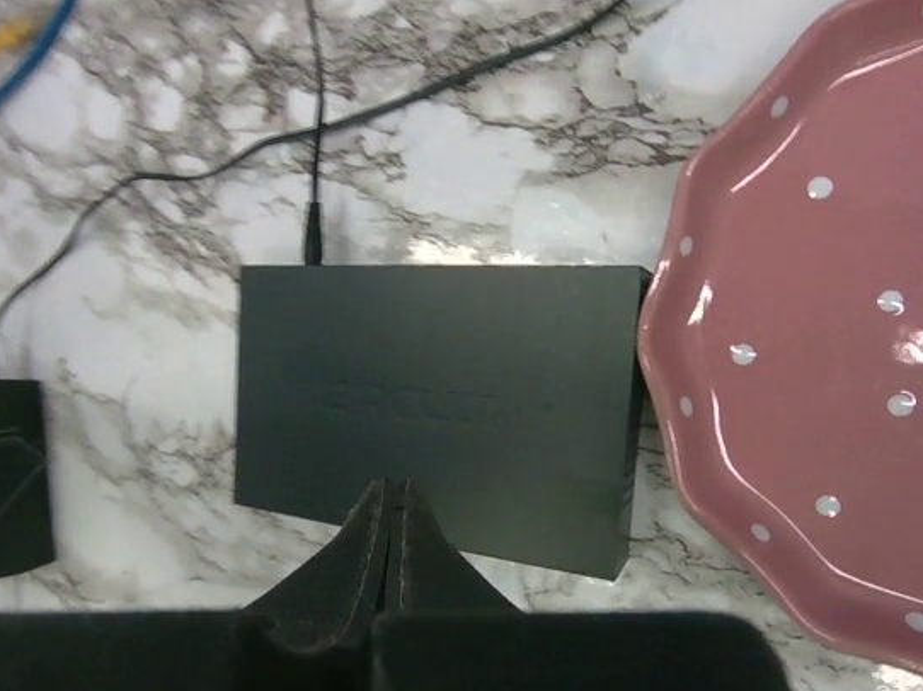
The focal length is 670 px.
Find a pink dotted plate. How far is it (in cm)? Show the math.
Pixel: (802, 331)
Edge pixels: (802, 38), (802, 623)
Size in pixels = 623 - 38 = 585 px
Real size: about 16.2 cm
Depth = focal length * real size / size in pixels = 670 * 16.2 / 585 = 18.6 cm
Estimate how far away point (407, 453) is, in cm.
24.1
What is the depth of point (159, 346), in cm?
32.8
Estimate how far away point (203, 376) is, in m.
0.316
